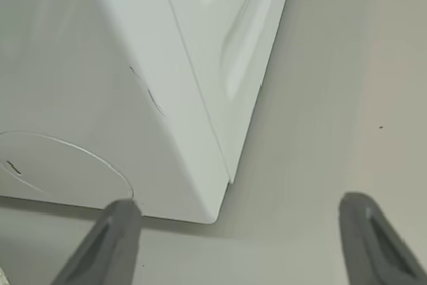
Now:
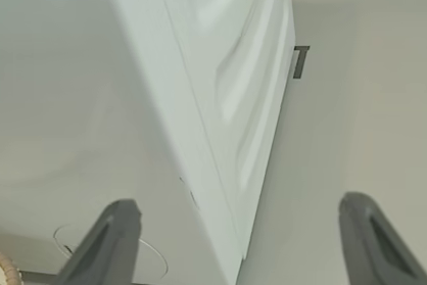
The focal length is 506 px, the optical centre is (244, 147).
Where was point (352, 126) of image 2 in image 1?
[370, 26]
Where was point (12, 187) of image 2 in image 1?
out of view
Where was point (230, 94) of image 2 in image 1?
out of view
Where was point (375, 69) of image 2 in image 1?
out of view
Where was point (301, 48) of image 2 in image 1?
out of view
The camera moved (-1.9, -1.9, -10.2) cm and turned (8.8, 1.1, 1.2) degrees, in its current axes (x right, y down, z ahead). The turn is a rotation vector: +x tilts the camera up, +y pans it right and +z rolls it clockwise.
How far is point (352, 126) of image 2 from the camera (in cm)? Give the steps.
Same point in image 1: (370, 26)
Lens distortion: small
Without the rotation = (370, 26) rotated by (-8.8, -1.1, -1.2) degrees = (355, 104)
Parallax in y = 104 - 126 = -22 px
Pixels from centre = 104 - 147 = -43 px
Depth = (focal length * move down - pixels from centre * move ahead) / parallax = (506 * (-1.9) - (-43) * (-10.2)) / (-22) = (-961.4 - 438.6) / (-22) = -1400 / (-22) = 63.6 cm
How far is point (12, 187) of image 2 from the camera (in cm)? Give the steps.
Same point in image 1: out of view, so can't triangulate
Depth by eye: about 41.9 cm
